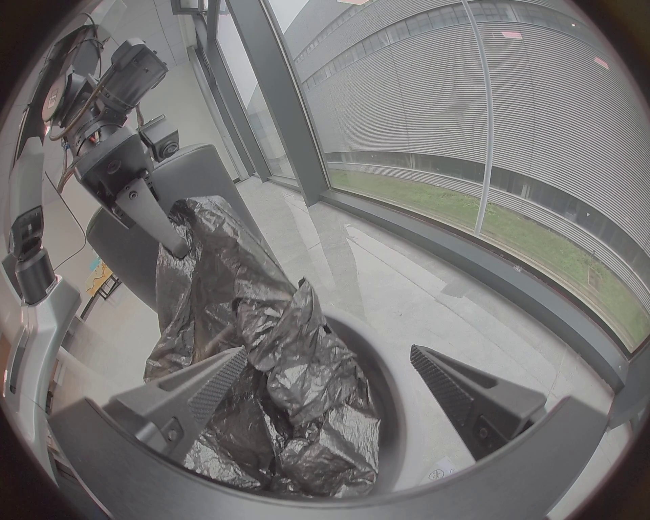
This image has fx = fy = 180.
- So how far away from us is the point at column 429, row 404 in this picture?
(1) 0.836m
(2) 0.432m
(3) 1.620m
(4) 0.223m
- 4
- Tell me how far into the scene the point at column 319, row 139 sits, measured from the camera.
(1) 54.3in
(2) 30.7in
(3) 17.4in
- 2
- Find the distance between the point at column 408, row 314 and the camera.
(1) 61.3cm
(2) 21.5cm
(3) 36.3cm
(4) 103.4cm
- 3
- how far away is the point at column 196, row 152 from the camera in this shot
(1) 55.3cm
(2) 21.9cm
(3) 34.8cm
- 2
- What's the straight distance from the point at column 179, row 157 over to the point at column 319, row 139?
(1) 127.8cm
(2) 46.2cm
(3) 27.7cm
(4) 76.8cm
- 4
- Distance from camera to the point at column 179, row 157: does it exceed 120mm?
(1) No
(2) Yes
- 2
